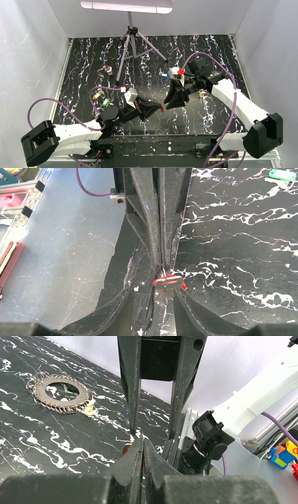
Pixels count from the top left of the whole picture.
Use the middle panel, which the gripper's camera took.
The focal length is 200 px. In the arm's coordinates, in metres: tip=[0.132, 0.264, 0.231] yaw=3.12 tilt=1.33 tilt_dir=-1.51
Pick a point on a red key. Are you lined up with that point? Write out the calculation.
Red key: at (167, 282)
Going straight down, the gripper lands at: (195, 329)
Offset right in the picture: about 0.009 m, ignoring height (the point only appears left of the landing spot because of the viewpoint)
Offset up in the picture: about 0.008 m
Picture right, in the arm's axes = (cos(yaw), sin(yaw)) = (cos(3.12), sin(3.12)) = (-1.000, 0.022)
Picture up, in the arm's axes = (-sin(yaw), cos(yaw)) = (-0.022, -1.000)
Move = offset right * picture right + offset up * picture up = 0.009 * (-1.000, 0.022) + 0.008 * (-0.022, -1.000) = (-0.009, -0.008) m
New position = tip + move = (0.132, 0.264) + (-0.009, -0.008) = (0.123, 0.256) m
Distance to move = sqrt((-0.009)^2 + (-0.008)^2) = 0.012 m
Lined up (within 0.02 m)? 0.012 < 0.02, so yes
